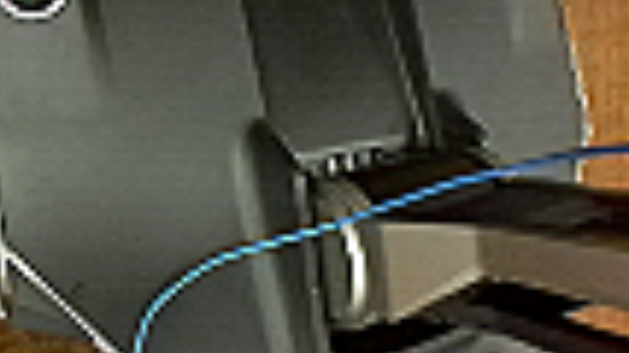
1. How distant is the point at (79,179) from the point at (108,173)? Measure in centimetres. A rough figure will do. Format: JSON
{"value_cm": 2}
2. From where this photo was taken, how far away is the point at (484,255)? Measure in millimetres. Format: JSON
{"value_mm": 330}
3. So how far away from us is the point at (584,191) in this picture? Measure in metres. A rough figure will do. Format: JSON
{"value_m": 0.39}
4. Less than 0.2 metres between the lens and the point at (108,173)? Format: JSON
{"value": false}
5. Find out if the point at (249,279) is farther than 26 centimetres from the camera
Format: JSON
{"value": true}
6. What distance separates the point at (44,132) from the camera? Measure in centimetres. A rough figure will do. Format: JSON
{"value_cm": 38}
